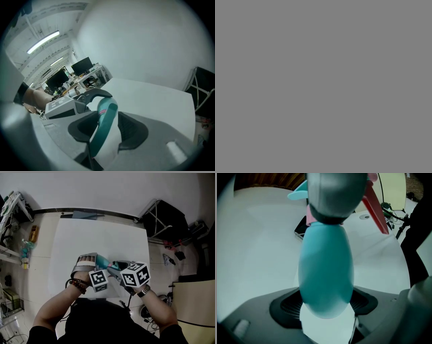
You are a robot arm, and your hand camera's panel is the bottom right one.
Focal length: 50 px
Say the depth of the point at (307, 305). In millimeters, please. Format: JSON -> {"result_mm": 59}
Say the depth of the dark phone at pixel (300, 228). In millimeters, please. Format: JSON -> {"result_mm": 967}
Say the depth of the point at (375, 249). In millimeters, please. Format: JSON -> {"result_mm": 164}
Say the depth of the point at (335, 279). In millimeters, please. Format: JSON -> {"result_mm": 53}
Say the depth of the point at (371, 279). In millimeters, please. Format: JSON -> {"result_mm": 141}
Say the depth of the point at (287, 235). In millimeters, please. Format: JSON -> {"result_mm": 933}
